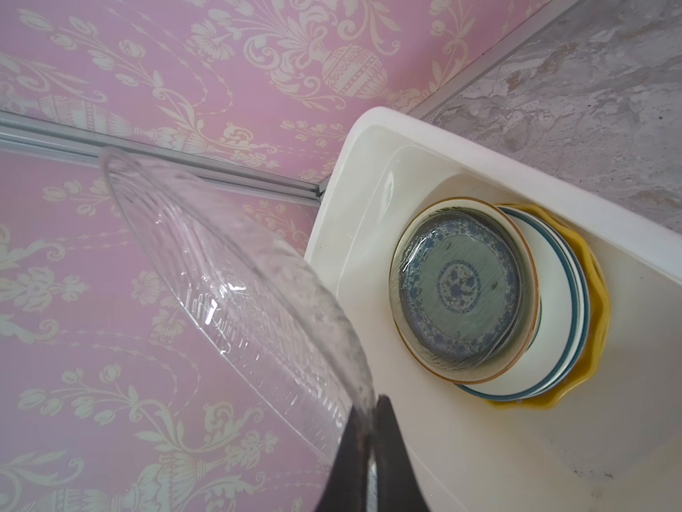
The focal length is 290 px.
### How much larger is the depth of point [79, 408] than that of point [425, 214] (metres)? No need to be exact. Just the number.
0.11

